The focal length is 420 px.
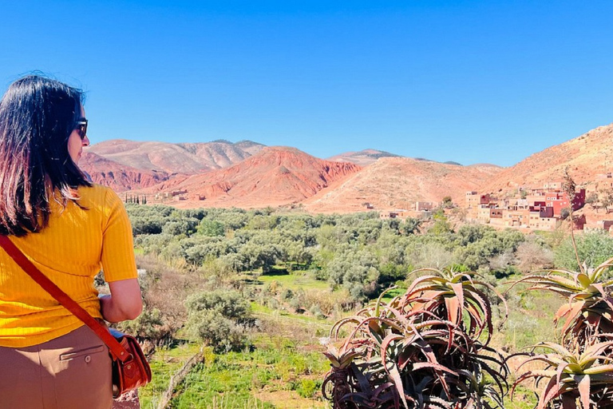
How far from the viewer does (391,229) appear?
29781 millimetres

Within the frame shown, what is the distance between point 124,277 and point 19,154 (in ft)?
1.76

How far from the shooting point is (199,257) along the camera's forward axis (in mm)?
19906

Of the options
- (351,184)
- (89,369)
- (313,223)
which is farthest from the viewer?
(351,184)

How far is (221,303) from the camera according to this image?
11062mm

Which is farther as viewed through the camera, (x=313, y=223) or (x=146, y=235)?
(x=313, y=223)

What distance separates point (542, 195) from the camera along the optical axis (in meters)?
33.2

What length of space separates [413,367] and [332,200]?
2373 inches

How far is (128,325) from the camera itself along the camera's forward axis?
31.8ft

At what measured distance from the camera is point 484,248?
20078mm

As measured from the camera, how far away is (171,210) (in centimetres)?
4538

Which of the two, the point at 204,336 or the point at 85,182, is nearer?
the point at 85,182

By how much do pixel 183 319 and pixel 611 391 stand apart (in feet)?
38.1

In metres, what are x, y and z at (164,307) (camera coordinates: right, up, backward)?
(-4.04, -2.95, -11.84)

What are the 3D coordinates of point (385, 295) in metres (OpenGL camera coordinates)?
(2.85, -3.32, -15.06)

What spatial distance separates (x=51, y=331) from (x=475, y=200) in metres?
42.8

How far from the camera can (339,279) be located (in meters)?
17.1

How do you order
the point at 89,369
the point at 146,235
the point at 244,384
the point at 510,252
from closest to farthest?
the point at 89,369 < the point at 244,384 < the point at 510,252 < the point at 146,235

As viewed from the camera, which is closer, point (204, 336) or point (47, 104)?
point (47, 104)

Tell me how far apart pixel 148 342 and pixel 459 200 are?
48704 millimetres

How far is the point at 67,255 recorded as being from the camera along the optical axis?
1.40 meters

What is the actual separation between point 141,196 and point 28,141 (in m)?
82.8

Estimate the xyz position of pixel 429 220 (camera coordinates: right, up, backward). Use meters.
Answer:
(10.63, -1.41, -35.78)
